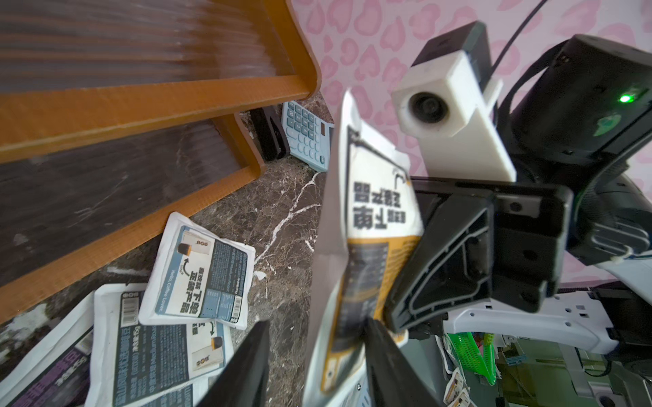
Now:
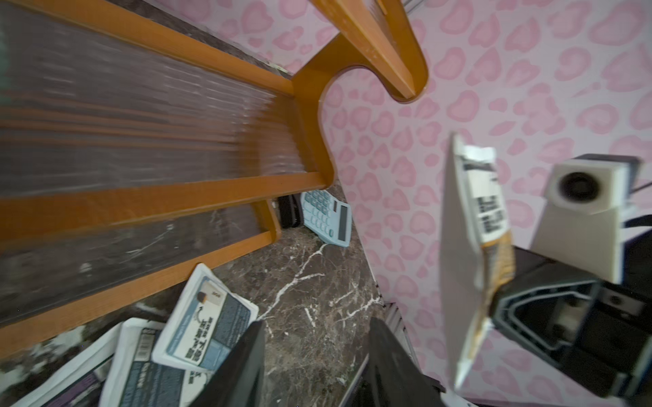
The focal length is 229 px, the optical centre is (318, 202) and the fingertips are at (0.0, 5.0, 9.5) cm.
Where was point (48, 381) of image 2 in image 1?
[17, 368]
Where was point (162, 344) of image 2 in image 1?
[148, 305]
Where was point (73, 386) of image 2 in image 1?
[53, 366]
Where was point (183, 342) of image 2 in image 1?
[173, 298]
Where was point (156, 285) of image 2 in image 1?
[124, 244]
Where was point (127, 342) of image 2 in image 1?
[105, 310]
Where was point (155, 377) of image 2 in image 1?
[151, 337]
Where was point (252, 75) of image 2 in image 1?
out of view
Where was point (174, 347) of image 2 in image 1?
[164, 305]
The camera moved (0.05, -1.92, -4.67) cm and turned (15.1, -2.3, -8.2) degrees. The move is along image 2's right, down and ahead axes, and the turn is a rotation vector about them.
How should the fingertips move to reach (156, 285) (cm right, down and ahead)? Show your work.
Match in image 1: (124, 244)
Lens distortion: small
Corrected for the turn = (124, 244) rotated by (-15.1, 2.3, 8.2) degrees = (118, 278)
Shift in x = 118 - 156 = -38 px
Pixels from centre = 118 - 318 = -200 px
Depth = (focal length · move right - pixels from centre · move ahead) / shift = (229 · 0.05 - (-200) · (-4.67)) / (-38) = (11.45 - 934) / (-38) = -922.55 / (-38) = 24.3 cm
Right of the camera ≈ -17.2 cm
Down from the camera ≈ 8.3 cm
Offset = (right, down, depth) - fingertips = (-17.2, 8.3, 24.3) - (0.0, 5.0, 9.5) = (-17.2, 3.3, 14.8) cm
Is that point where the fingertips would close? no
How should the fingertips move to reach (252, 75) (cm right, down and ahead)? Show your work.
Match in image 1: out of view, so can't triangulate
Depth by eye ≈ 24.9 cm
Right of the camera ≈ -7.2 cm
Down from the camera ≈ -13.0 cm
Offset = (right, down, depth) - fingertips = (-7.2, -13.0, 24.9) - (0.0, 5.0, 9.5) = (-7.2, -18.0, 15.4) cm
Is that point where the fingertips would close? no
